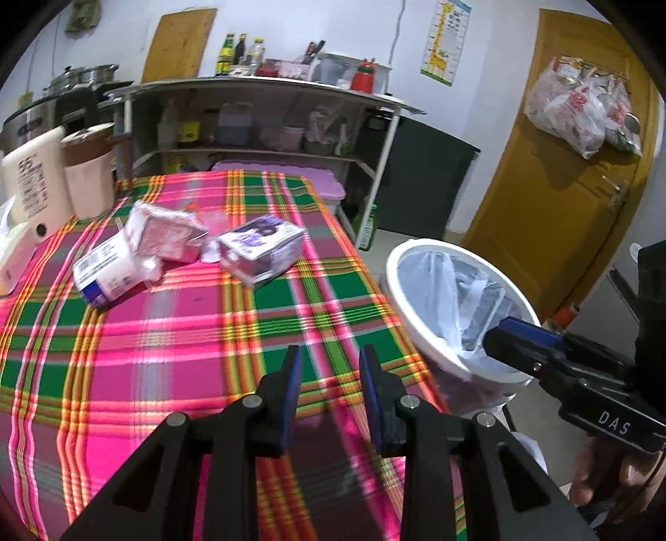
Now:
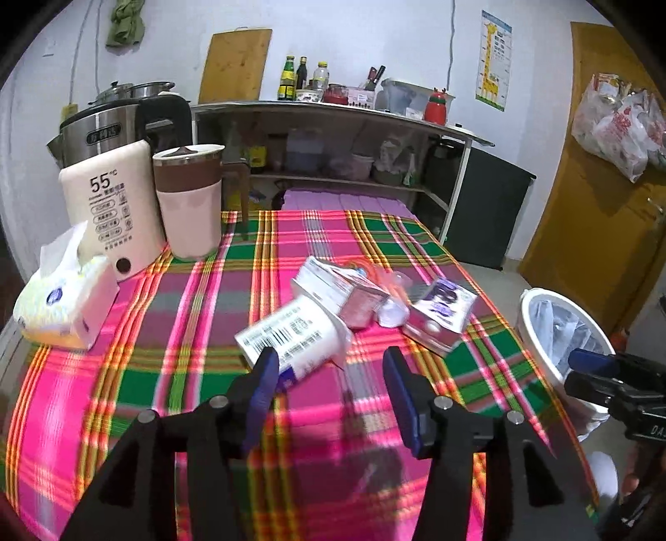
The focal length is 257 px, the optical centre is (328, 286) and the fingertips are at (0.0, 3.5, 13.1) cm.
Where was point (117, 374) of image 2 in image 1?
[21, 306]
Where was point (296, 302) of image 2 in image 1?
[114, 236]
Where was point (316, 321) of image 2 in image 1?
[118, 248]
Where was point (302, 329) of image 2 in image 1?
[107, 253]
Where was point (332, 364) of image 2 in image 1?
[146, 289]
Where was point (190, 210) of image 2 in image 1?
[84, 179]
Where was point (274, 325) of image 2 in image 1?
[93, 252]
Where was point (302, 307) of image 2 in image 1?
[114, 239]
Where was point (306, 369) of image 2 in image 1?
[113, 290]
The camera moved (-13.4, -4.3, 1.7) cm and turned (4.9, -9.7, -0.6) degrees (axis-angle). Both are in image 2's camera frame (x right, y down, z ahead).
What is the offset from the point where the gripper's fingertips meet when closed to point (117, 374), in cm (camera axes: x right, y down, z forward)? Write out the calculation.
In image 1: (21, 306)
Lens distortion: too large to triangulate
Estimated depth ≈ 15.1 cm
Right of the camera ≈ -17.8 cm
Down from the camera ≈ 7.4 cm
From the fingertips = (right, down, depth) - fingertips = (-17.8, 7.4, 15.1) - (0.0, 3.5, 13.1) = (-17.8, 3.9, 2.0) cm
Is that point where the fingertips would close? no
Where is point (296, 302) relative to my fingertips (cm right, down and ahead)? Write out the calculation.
In image 1: (114, 236)
Lens distortion: too large to triangulate
Estimated depth ≈ 18.0 cm
Right of the camera = (x - centre x) · depth / focal length = (296 - 328) · 18.0 / 257 = -2.2 cm
Down from the camera = (y - centre y) · depth / focal length = (302 - 286) · 18.0 / 257 = 1.1 cm
From the fingertips = (right, down, depth) - fingertips = (-2.2, 1.1, 18.0) - (0.0, 3.5, 13.1) = (-2.2, -2.4, 4.9) cm
Is that point where the fingertips would close? no
